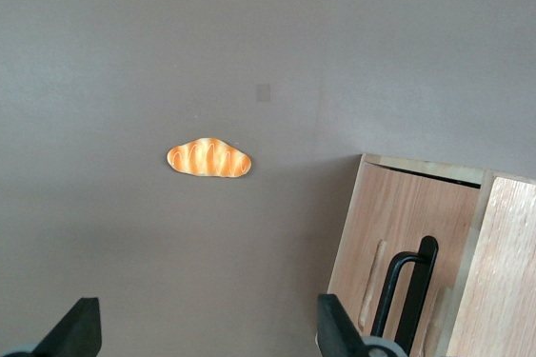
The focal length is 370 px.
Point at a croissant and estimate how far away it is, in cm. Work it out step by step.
Position in the image: (208, 160)
Endpoints: (167, 155), (250, 159)
Apparent size = sqrt((250 - 167)**2 + (159 - 155)**2) = 83 px
Physical size ~ 13.5 cm
Depth = focal length * physical size / apparent size = 370 * 13.5 / 83 = 60.2 cm
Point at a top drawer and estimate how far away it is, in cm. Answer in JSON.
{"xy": [422, 218], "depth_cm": 39.3}
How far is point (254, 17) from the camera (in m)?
0.603
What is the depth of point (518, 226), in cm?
29.6
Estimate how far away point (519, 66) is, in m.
0.608
